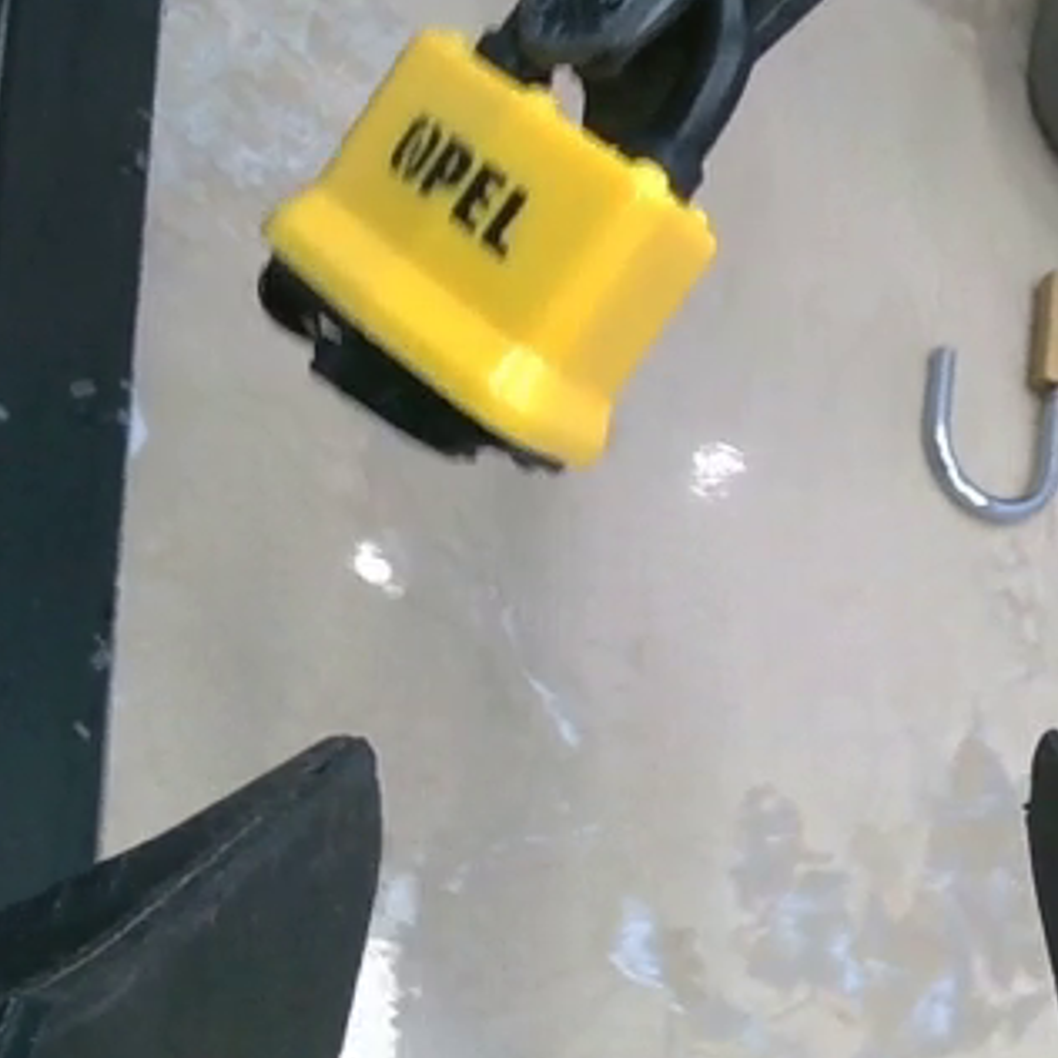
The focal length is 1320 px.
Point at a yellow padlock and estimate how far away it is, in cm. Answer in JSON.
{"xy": [513, 259], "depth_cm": 14.6}
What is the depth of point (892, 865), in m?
0.414
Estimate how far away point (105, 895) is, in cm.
9.5
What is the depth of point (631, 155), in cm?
15.5
